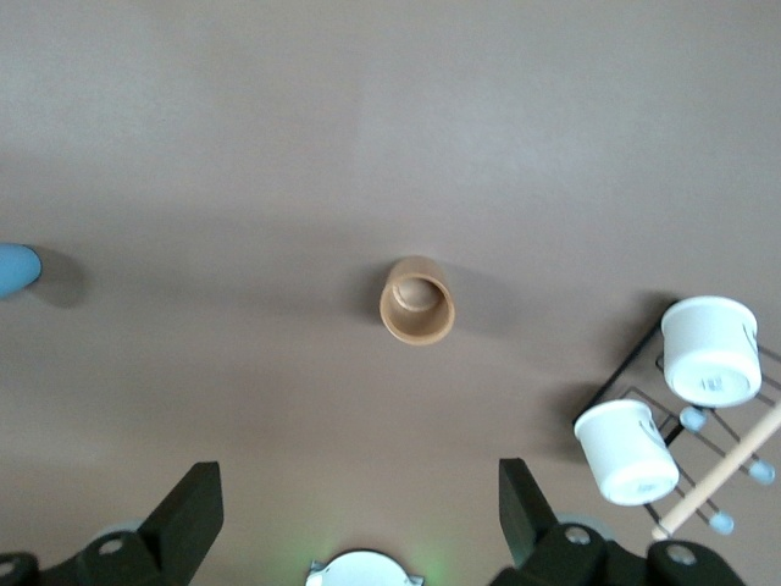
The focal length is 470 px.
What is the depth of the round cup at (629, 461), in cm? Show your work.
Actual size ≈ 11.7 cm
Edge pixels: (603, 404), (649, 502)
Size in the image = √((649 − 603)² + (502 − 404)²) = 108 px
Distance = focal length × actual size / size in the image = 470 × 11.7 / 108 = 50.9 cm
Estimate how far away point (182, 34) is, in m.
0.56
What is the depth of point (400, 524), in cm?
72.8
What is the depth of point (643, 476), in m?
0.51
